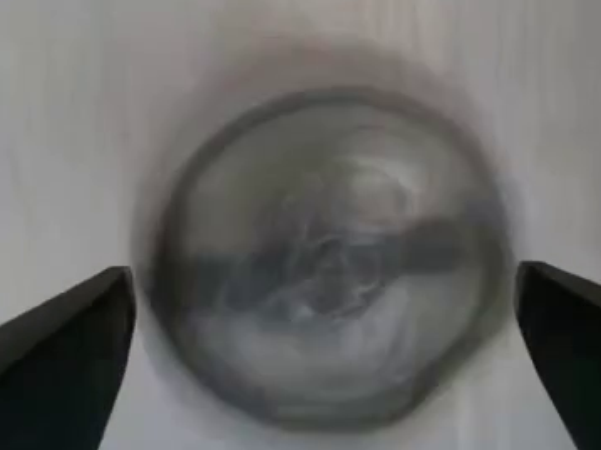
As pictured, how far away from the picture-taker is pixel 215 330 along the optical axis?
0.690ft

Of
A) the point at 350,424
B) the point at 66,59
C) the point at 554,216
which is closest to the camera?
the point at 66,59

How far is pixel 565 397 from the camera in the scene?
0.095 meters

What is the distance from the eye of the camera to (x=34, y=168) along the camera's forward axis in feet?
0.627

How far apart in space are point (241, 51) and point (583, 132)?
12.4 centimetres

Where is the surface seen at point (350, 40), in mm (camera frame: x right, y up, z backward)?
(17, 62, -183)

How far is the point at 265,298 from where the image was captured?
207 mm

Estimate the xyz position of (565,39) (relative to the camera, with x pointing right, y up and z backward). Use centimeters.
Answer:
(9.0, 6.3, -18.6)

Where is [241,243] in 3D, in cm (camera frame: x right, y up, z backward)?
(-2.2, -0.7, -20.0)

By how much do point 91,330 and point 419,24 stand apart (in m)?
0.148

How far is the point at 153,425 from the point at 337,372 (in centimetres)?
7.9

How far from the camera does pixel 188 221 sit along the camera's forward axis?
0.197 m

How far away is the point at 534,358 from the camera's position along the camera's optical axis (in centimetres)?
10.2

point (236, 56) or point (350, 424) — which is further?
point (350, 424)

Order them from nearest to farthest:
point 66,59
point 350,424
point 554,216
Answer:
point 66,59 → point 554,216 → point 350,424

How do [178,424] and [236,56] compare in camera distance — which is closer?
[236,56]

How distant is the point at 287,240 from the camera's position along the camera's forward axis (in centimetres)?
20.0

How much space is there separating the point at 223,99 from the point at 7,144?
0.258 ft

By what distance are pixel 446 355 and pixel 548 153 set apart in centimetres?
8.6

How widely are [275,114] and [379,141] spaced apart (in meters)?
0.037

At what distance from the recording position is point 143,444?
0.745 ft

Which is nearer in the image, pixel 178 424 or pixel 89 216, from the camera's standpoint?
pixel 89 216

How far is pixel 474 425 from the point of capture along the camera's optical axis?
0.231m
